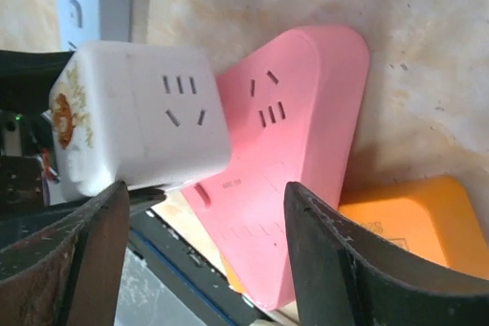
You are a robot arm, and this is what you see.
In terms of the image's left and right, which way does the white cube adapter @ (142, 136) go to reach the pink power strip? Right.
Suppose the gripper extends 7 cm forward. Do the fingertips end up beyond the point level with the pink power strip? Yes.
